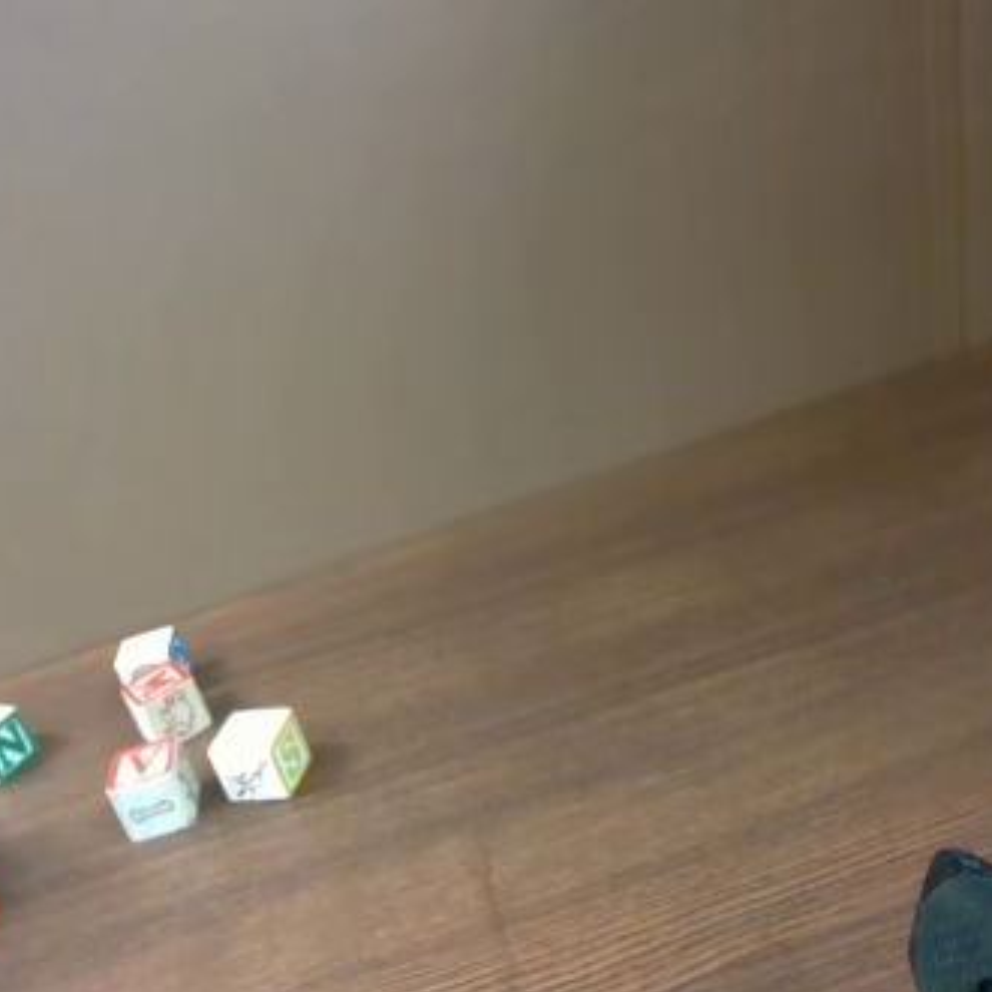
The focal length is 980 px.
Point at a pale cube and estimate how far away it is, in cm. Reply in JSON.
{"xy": [257, 753], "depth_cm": 42.4}
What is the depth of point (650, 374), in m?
0.65
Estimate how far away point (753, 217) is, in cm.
62.0
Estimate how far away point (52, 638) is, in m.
0.62
